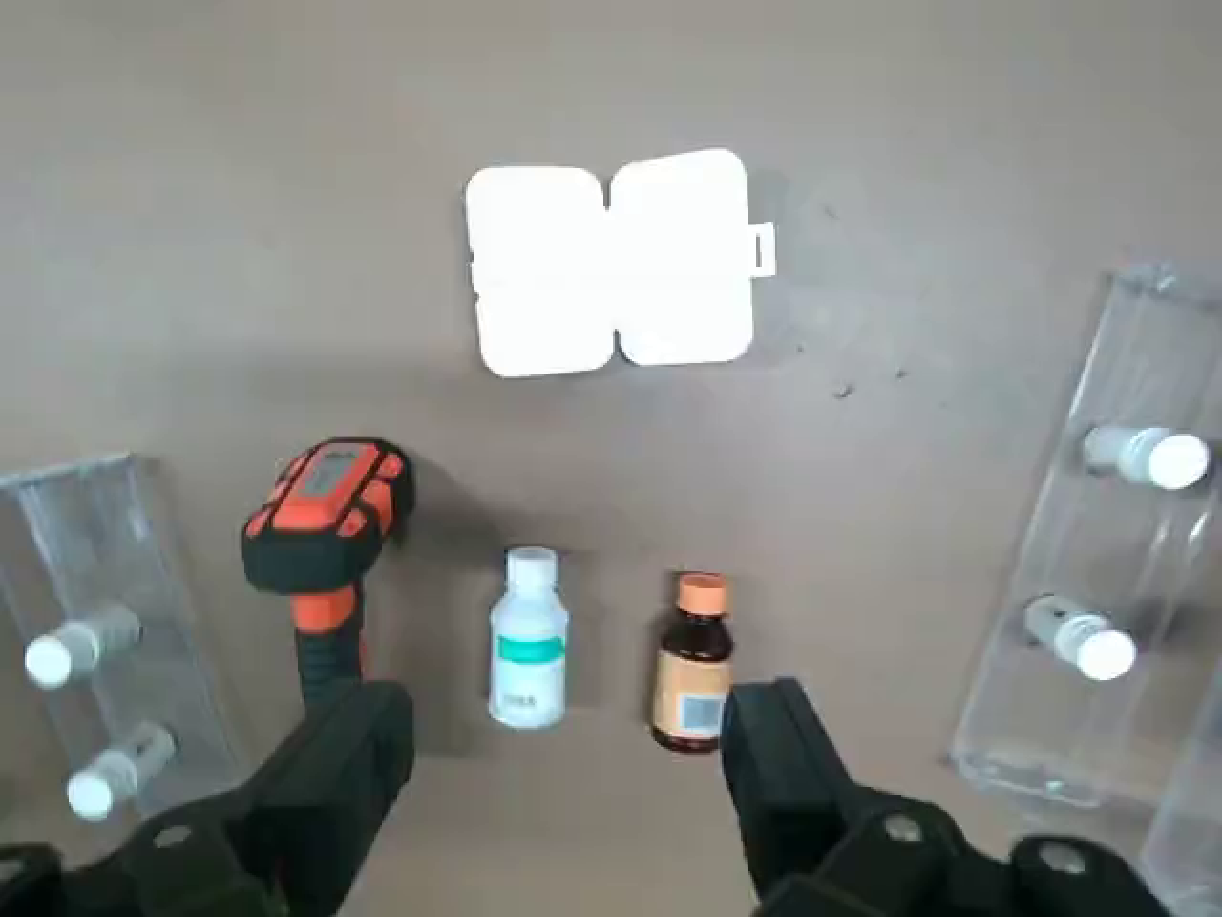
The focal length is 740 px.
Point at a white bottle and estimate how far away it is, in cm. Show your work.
Location: (527, 619)
Edges: (527, 729), (531, 547)
Apparent span = sqrt((531 - 527)^2 + (729 - 547)^2) = 182 px
Physical span ≈ 10.4 cm
Distance from the camera = focal length * physical span / apparent span = 740 * 10.4 / 182 = 42.3 cm
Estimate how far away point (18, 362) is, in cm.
44.6
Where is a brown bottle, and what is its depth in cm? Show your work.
Location: (694, 658)
Edges: (660, 659), (730, 666)
Apparent span = sqrt((730 - 660)^2 + (666 - 659)^2) = 70 px
Physical span ≈ 4.0 cm
Distance from the camera = focal length * physical span / apparent span = 740 * 4.0 / 70 = 42.3 cm
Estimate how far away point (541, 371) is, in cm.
40.4
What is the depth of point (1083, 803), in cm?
45.8
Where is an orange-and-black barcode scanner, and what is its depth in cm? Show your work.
Location: (340, 497)
Edges: (241, 540), (362, 577)
Apparent span = sqrt((362 - 241)^2 + (577 - 540)^2) = 127 px
Physical span ≈ 6.0 cm
Distance from the camera = focal length * physical span / apparent span = 740 * 6.0 / 127 = 35.0 cm
